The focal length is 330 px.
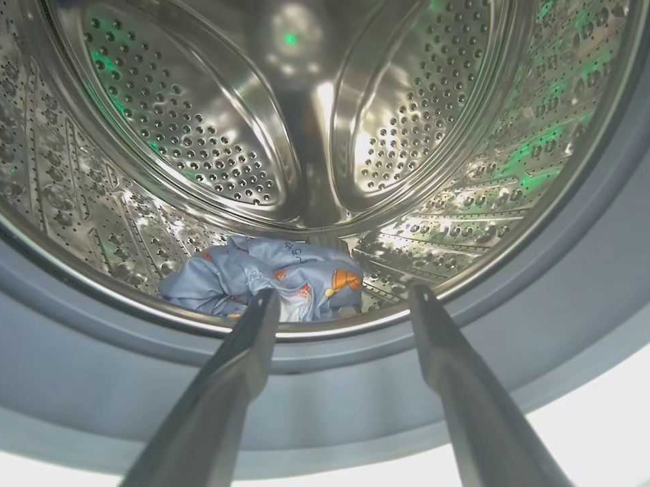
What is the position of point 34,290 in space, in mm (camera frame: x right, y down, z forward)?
(-126, 21, 154)

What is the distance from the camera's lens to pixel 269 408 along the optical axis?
173 millimetres

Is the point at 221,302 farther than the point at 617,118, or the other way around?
the point at 221,302

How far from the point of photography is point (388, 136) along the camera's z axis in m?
0.399

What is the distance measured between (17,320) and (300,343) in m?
0.139

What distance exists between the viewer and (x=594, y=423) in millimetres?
172

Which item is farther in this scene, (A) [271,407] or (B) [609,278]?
(A) [271,407]

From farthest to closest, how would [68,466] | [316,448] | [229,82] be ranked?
[229,82] → [316,448] → [68,466]

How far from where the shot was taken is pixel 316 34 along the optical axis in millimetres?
327

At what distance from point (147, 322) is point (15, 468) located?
0.251ft

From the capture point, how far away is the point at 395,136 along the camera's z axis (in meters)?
0.401

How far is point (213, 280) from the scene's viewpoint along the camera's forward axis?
0.286 meters

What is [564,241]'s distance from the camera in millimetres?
162

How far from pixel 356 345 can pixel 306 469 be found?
7.2 centimetres

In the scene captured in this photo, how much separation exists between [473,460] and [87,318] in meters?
0.176

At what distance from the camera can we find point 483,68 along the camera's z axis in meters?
0.360

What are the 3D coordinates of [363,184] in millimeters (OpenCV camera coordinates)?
(50, -76, 433)

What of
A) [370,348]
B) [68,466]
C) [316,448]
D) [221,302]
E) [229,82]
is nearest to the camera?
[68,466]

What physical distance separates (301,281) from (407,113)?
237mm

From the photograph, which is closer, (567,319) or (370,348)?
(567,319)

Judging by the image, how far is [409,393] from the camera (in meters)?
0.173

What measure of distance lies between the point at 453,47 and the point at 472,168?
13.6cm

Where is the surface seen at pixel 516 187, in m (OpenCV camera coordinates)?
(0.197, -0.058, 0.329)
